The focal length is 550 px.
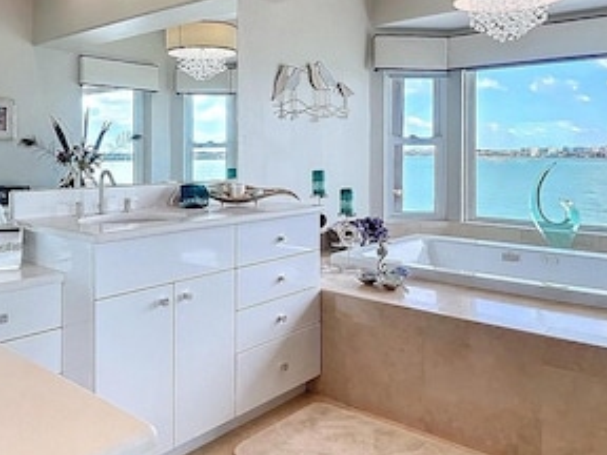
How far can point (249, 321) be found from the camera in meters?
2.68

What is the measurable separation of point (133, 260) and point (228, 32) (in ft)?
4.81

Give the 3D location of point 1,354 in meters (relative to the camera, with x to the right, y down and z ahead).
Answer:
(-0.64, 0.26, 1.21)

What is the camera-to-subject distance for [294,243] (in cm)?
288

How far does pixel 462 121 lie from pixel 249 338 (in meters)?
2.76

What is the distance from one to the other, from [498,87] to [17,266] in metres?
3.72

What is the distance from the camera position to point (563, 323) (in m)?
2.46

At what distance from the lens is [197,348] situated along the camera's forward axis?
96.5 inches

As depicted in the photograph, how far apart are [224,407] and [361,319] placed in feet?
2.57

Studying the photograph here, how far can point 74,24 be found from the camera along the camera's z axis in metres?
2.34

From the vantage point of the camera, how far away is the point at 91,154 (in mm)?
2499

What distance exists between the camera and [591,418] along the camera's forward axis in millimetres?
2216

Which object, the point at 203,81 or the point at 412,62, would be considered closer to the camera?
the point at 203,81

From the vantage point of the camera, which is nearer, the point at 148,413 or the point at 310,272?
the point at 148,413

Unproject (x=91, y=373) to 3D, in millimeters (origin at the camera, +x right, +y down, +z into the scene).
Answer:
(-761, 506, 2073)

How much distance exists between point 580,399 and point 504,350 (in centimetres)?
32

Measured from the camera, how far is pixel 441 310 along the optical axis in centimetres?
265

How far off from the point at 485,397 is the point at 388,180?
2.34 metres

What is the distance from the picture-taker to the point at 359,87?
422 cm

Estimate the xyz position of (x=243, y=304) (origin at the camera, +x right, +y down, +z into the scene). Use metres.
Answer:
(-0.28, 0.34, 2.64)

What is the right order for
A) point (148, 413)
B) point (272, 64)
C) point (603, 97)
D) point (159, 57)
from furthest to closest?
point (603, 97) > point (272, 64) > point (159, 57) > point (148, 413)

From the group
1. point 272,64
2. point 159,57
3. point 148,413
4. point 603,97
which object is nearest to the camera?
point 148,413

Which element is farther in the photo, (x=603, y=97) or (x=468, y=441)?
(x=603, y=97)
